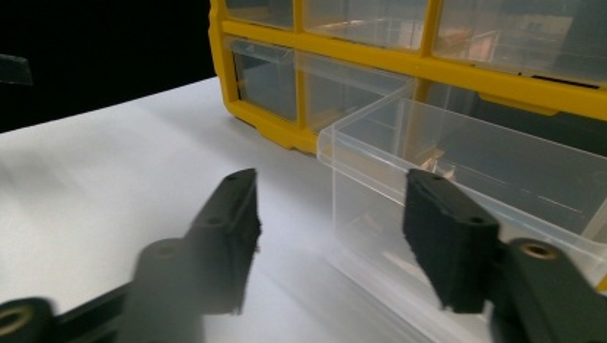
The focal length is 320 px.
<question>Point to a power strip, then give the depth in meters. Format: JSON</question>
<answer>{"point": null, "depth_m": null}</answer>
